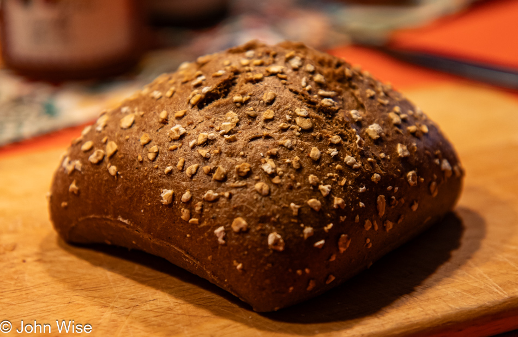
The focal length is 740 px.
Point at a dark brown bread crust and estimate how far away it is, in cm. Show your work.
Location: (275, 176)
Endpoints: (53, 183), (458, 166)
Apparent size = √((458 - 53)² + (183 - 166)²) = 405 px
Actual size ≈ 11.5 cm
Distance = focal length × actual size / apparent size = 740 × 11.5 / 405 = 21.0 cm
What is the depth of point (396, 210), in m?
0.21
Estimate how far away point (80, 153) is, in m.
0.22
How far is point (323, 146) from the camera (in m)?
0.21
